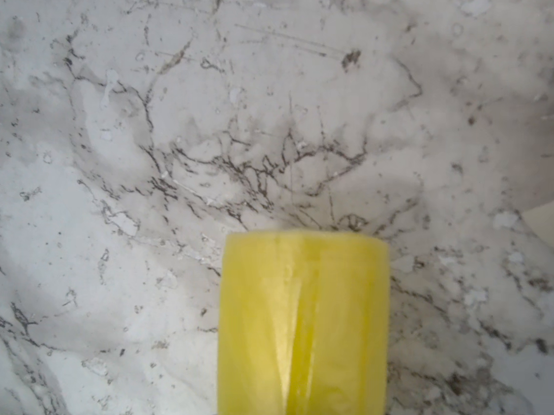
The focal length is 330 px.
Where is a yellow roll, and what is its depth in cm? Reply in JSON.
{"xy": [306, 283], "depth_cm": 7.2}
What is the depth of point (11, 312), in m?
0.155
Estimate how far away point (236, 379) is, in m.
0.076
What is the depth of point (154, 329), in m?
0.136
